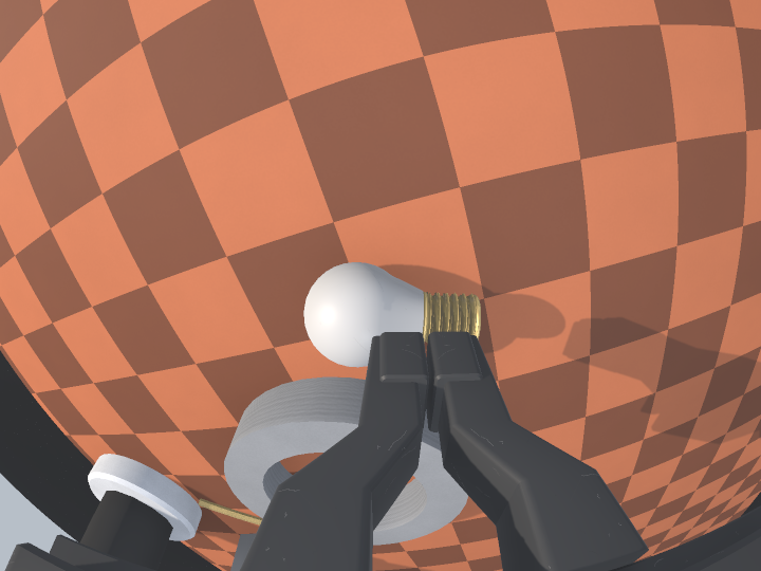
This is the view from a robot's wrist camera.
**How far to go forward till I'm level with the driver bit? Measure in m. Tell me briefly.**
Approx. 0.038 m.

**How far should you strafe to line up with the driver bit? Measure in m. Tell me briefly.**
Around 0.112 m to the left.

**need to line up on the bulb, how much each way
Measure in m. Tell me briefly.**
Just 0.011 m to the left and 0.004 m up.

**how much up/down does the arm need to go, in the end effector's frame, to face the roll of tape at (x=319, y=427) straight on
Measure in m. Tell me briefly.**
Moving 0.049 m down aligns it.

